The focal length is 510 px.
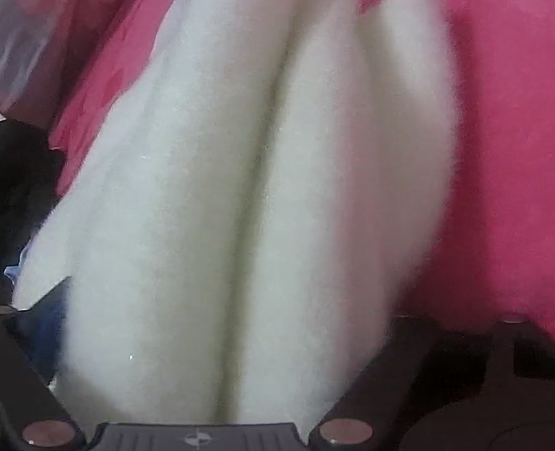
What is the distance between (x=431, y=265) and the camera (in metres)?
0.145

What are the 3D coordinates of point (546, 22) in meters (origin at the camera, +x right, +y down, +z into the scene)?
(0.085, -0.058, 0.133)

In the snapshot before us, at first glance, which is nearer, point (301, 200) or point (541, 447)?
point (541, 447)

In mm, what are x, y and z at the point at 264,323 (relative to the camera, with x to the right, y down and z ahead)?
(-2, 17, 86)

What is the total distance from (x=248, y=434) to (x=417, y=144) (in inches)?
2.91

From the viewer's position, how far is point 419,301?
145 millimetres

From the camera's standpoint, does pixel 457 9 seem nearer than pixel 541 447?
No

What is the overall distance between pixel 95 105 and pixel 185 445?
0.594 metres

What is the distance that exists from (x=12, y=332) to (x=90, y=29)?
71.2 centimetres

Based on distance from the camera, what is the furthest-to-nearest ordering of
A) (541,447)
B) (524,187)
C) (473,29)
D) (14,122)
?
1. (14,122)
2. (473,29)
3. (524,187)
4. (541,447)

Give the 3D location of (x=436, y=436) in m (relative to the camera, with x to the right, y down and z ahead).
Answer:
(0.021, 0.027, 0.059)

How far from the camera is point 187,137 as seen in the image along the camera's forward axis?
0.089 m

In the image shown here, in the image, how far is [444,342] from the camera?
86mm

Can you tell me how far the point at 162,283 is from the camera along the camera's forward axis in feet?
0.273

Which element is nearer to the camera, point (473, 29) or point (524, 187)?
point (524, 187)

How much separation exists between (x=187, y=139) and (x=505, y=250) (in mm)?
88

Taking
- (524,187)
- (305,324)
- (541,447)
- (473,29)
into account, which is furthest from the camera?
(473,29)

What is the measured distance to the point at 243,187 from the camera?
0.092 meters

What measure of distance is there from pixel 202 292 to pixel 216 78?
0.039 meters

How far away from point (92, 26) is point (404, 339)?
0.732 metres

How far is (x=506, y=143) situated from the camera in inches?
5.34

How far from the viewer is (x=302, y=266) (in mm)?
86

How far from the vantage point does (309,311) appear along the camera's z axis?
8.5 centimetres
